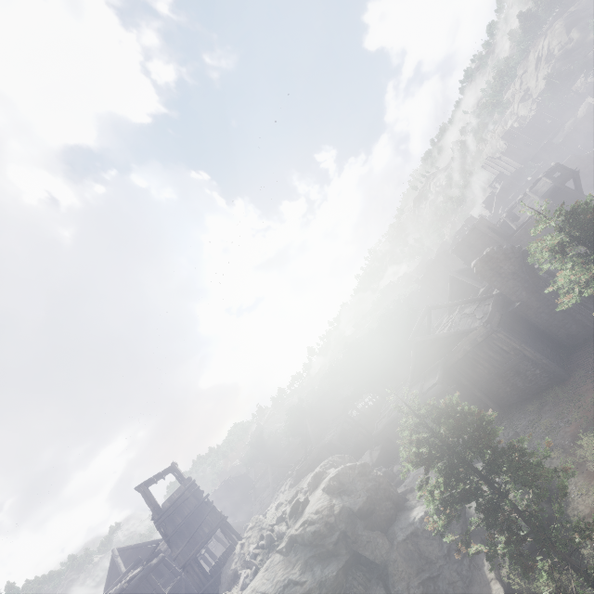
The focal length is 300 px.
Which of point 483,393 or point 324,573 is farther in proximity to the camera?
point 483,393

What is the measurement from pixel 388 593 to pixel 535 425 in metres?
12.4

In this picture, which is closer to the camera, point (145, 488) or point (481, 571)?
point (481, 571)

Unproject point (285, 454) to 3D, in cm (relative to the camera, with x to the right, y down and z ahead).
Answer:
(-252, 3413, 6444)

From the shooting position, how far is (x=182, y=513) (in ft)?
70.8

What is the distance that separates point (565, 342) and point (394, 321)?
25.2 m

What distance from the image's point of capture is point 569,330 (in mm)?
20172

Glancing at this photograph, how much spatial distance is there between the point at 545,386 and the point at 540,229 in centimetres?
1152

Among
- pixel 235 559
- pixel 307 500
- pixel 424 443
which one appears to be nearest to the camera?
pixel 424 443

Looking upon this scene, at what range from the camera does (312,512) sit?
47.8 feet

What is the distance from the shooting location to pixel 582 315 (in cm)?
1956

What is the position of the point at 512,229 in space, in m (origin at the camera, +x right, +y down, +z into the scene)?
(38.42, -11.98, 52.88)

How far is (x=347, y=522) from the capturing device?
14.1 meters

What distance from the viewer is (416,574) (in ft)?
40.9

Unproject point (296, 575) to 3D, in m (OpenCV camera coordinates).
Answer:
(-0.02, 12.11, 12.90)

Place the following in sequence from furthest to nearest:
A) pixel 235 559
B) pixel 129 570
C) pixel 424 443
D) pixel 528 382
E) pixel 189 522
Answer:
1. pixel 129 570
2. pixel 189 522
3. pixel 528 382
4. pixel 235 559
5. pixel 424 443

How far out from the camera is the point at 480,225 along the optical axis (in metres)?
39.2

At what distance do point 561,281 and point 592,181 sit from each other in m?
69.5

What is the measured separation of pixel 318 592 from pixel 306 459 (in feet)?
90.1

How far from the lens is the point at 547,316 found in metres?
20.6

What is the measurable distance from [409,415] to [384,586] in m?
8.07

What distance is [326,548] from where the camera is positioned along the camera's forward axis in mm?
13445

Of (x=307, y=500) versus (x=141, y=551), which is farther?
(x=141, y=551)
